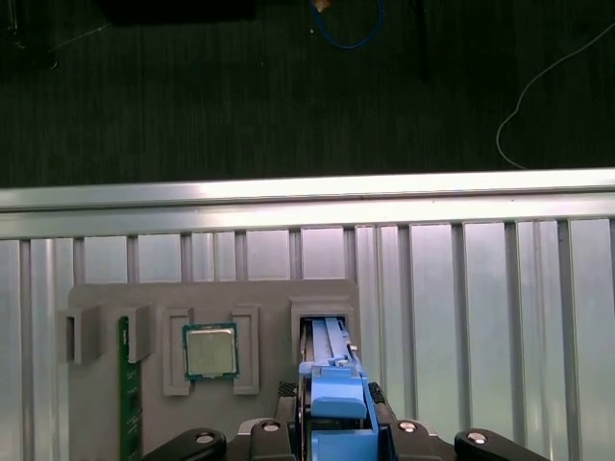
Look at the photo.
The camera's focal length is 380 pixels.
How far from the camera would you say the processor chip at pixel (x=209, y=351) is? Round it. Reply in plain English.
The camera depth at the processor chip at pixel (x=209, y=351) is 10 inches.

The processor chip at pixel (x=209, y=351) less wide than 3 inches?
yes

